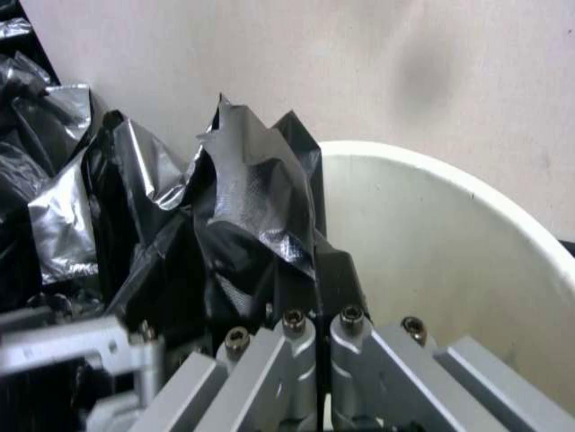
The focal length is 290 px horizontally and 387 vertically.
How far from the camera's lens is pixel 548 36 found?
32.6 centimetres

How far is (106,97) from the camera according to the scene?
562mm

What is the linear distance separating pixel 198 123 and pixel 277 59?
0.191 meters

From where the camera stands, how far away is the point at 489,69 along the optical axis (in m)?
0.360

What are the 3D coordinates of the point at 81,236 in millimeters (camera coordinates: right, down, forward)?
(-285, 18, 399)

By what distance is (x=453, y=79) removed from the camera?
1.238 ft

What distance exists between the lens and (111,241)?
0.434 meters

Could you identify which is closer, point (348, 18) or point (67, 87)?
point (348, 18)

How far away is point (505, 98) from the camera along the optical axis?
1.220 feet

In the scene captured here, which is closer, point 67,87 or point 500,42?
point 500,42

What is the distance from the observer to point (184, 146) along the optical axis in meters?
0.578

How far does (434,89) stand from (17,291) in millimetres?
602

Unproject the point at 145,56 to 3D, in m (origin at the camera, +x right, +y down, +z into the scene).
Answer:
(-0.240, -0.206, 0.487)

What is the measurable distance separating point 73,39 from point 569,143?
780 millimetres

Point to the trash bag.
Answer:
[258, 203]

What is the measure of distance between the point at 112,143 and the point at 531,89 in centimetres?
57.1

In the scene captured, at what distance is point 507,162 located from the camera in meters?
0.415
